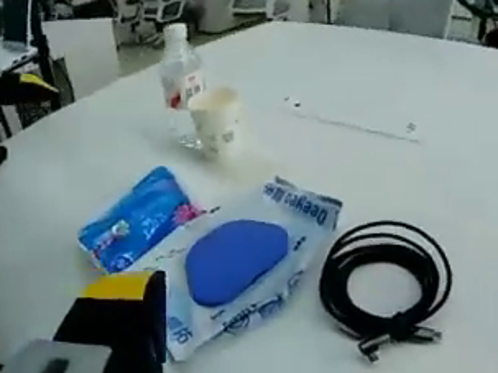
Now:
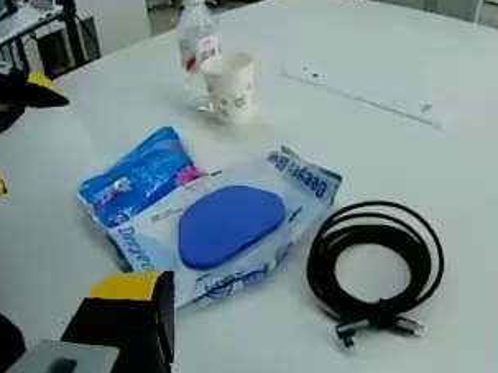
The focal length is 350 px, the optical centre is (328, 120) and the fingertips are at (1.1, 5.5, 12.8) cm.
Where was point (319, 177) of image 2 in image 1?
[318, 205]
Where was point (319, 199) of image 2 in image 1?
[321, 226]
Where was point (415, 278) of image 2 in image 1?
[425, 290]
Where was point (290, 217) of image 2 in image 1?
[294, 246]
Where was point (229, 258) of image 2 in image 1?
[241, 292]
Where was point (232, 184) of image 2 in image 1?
[233, 219]
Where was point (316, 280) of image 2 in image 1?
[332, 302]
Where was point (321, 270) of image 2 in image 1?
[335, 292]
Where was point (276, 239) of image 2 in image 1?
[285, 268]
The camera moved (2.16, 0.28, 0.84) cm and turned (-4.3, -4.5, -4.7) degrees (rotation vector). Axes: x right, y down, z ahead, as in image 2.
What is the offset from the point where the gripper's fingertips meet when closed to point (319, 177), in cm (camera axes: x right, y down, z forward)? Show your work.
Match in image 1: (318, 205)
Lens distortion: small
Without the rotation = (318, 205) rotated by (4.3, 4.5, 4.7) degrees = (340, 178)
Parallax in x = 340 - 319 = 21 px
Pixels from centre = 340 - 328 = 12 px
Depth = (focal length * move right - pixels from centre * move ahead) / parallax = (350 * 2.16 - 12 * 0.84) / 21 = (756 - 10.08) / 21 = 745.92 / 21 = 35.5 cm
Right of the camera = (x - centre x) * depth / focal length = (319 - 328) * 35.5 / 350 = -0.9 cm
Down from the camera = (y - centre y) * depth / focal length = (177 - 120) * 35.5 / 350 = 5.8 cm
From the fingertips = (right, down, depth) - fingertips = (-0.9, 5.8, 35.5) - (1.1, 5.5, 12.8) = (-2.0, 0.3, 22.7) cm
Would the fingertips close on that exact spot? no
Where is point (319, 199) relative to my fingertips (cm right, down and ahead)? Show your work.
Match in image 1: (321, 226)
Lens distortion: small
Without the rotation = (321, 226) rotated by (4.3, 4.5, 4.7) degrees = (341, 198)
Parallax in x = 341 - 319 = 22 px
Pixels from centre = 341 - 328 = 13 px
Depth = (focal length * move right - pixels from centre * move ahead) / parallax = (350 * 2.16 - 13 * 0.84) / 22 = (756 - 10.92) / 22 = 745.08 / 22 = 33.9 cm
Right of the camera ~ -0.8 cm
Down from the camera ~ 7.8 cm
From the fingertips = (right, down, depth) - fingertips = (-0.8, 7.8, 33.9) - (1.1, 5.5, 12.8) = (-1.9, 2.3, 21.1) cm
Would the fingertips close on that exact spot? no
